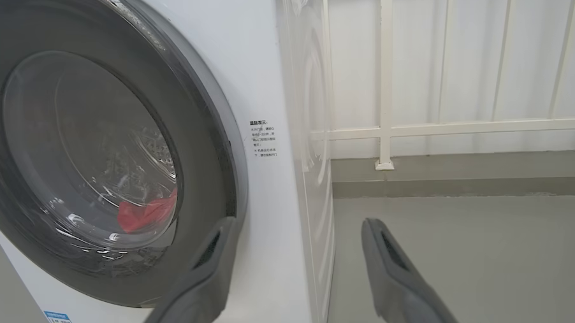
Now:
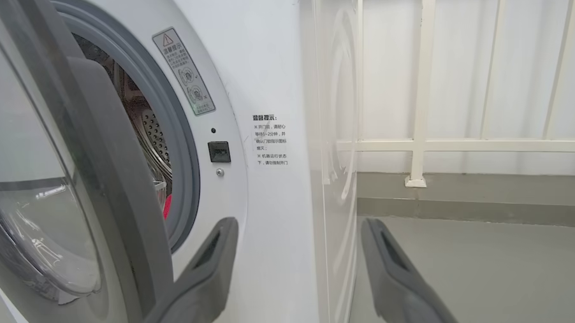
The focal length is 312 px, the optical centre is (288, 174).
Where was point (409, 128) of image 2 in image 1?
[376, 117]
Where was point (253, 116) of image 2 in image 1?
[250, 122]
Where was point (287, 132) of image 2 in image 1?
[275, 132]
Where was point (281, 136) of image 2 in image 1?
[271, 135]
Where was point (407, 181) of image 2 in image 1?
[377, 165]
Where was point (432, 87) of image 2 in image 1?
[395, 78]
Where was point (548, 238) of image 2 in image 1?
[498, 206]
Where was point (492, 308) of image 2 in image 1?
[450, 266]
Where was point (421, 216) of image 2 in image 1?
[391, 195]
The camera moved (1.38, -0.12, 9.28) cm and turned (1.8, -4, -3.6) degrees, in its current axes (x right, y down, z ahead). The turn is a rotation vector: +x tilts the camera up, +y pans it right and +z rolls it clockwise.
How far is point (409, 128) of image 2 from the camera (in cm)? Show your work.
Same point in image 1: (376, 117)
Lens distortion: small
Corrected for the turn = (376, 117) rotated by (-1.8, 4, 3.6) degrees = (403, 132)
Shift in x = 403 - 409 = -6 px, too small to triangulate
Depth by eye ≈ 106.6 cm
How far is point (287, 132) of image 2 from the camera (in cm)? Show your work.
Same point in image 1: (275, 132)
Lens distortion: small
Corrected for the turn = (275, 132) rotated by (-1.8, 4, 3.6) degrees = (299, 142)
Shift in x = 299 - 287 = 12 px
Pixels from centre = 299 - 288 = 11 px
Depth = (focal length · move right - pixels from centre · move ahead) / shift = (312 · 1.38 - 11 · 9.28) / 12 = (430.56 - 102.08) / 12 = 328.48 / 12 = 27.4 cm
